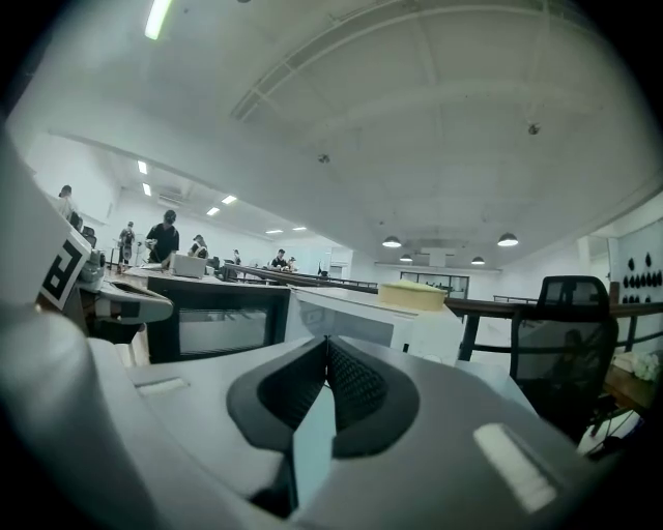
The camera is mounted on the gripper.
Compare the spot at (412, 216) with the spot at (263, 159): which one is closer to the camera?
spot at (263, 159)
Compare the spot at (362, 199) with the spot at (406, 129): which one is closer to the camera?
spot at (406, 129)
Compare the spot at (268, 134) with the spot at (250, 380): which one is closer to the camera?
spot at (250, 380)
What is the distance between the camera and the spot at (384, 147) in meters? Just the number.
2.59
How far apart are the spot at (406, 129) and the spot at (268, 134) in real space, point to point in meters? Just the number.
2.59
